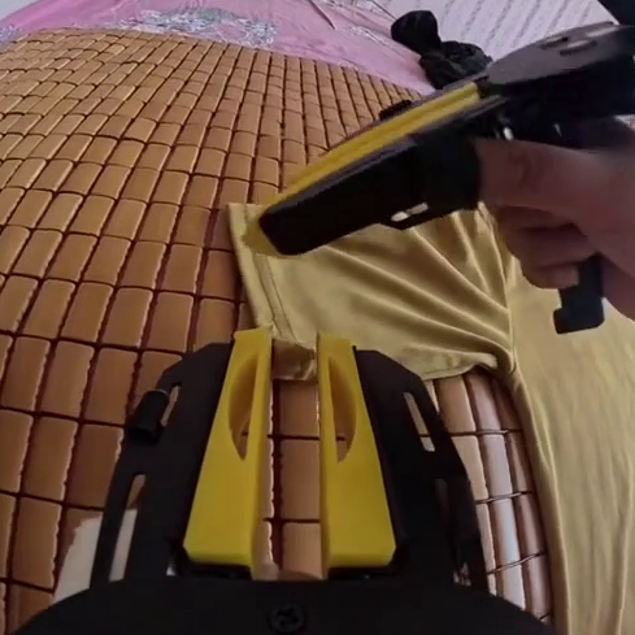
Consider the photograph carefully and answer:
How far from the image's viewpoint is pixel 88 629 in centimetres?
3.7

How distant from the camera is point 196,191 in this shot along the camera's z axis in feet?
0.84

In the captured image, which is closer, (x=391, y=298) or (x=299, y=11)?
(x=391, y=298)

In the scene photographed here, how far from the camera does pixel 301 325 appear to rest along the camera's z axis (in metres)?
0.21

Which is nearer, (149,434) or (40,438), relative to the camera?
(149,434)

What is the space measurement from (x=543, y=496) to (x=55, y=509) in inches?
10.67

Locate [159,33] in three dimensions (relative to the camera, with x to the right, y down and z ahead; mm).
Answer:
(-261, -485, 476)

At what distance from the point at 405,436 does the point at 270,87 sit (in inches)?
18.43

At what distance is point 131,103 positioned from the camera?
308 mm

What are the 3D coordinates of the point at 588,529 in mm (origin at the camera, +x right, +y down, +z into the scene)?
(191, 144, 187)

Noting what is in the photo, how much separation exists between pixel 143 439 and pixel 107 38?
635mm

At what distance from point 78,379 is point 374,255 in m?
0.21

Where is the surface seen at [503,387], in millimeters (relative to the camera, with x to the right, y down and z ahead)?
(128, 47, 230)

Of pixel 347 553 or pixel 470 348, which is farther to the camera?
pixel 470 348

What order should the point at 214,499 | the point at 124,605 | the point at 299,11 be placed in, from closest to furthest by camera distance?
1. the point at 124,605
2. the point at 214,499
3. the point at 299,11

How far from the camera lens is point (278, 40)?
574mm

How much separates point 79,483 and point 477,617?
161 mm

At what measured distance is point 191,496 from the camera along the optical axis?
2.60 inches

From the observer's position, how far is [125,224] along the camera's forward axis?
221 mm

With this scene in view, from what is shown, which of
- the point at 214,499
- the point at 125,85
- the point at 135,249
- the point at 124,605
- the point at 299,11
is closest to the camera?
the point at 124,605

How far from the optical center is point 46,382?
0.15m

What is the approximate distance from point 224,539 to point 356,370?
0.190ft

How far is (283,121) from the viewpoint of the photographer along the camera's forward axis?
14.31 inches
